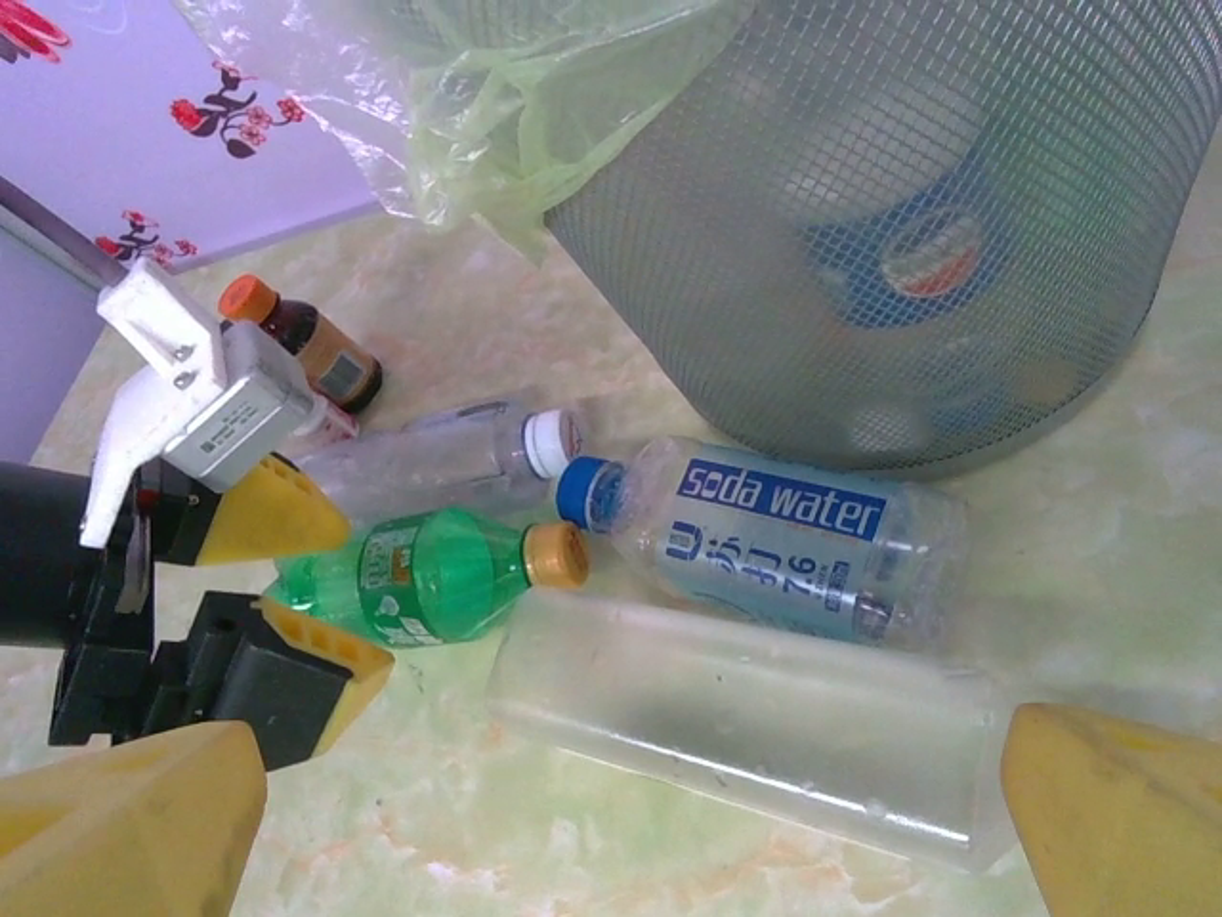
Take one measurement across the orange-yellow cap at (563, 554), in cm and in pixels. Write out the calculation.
Actual size ~ 2.7 cm
Endpoints: (524, 554), (587, 554)
Size in the image = 587 - 524 = 63 px
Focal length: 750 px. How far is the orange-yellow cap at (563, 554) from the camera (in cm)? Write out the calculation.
Depth = focal length * actual size / size in the image = 750 * 2.7 / 63 = 32.1 cm
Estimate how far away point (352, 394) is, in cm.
46.5
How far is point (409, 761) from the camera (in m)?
0.34
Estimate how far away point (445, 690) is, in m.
0.35
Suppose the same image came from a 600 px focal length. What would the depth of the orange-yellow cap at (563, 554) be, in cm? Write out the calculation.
Depth = focal length * actual size / size in the image = 600 * 2.7 / 63 = 25.7 cm
